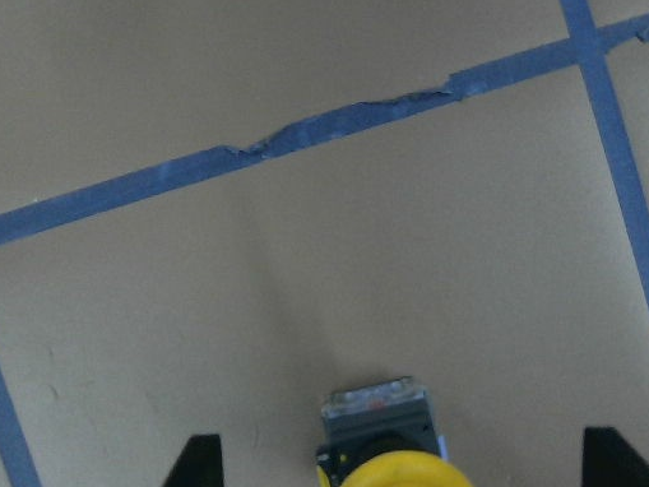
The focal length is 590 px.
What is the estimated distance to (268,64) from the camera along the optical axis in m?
0.208

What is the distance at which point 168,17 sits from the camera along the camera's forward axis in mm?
207

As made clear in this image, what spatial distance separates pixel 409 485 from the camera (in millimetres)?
161

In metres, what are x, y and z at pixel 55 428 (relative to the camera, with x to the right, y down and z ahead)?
(-0.095, 0.066, 0.217)

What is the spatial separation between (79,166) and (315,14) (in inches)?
3.85

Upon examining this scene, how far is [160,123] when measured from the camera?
0.686 ft

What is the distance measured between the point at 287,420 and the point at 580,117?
5.98 inches

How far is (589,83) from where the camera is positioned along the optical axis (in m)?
0.207

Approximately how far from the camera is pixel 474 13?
20.6 centimetres

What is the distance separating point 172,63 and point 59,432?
0.137 meters

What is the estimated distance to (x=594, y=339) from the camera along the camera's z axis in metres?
0.214

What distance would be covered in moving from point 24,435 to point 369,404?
12.3 cm

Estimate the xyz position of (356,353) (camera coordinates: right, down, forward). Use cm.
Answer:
(1.2, 4.0, 21.5)

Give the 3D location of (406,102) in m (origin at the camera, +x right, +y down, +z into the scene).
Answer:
(0.029, -0.050, 0.208)

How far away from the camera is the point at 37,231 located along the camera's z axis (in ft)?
0.695

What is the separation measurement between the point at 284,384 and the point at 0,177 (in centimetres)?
12.2

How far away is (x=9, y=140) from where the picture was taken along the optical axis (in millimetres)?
209

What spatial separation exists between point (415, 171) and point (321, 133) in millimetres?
36
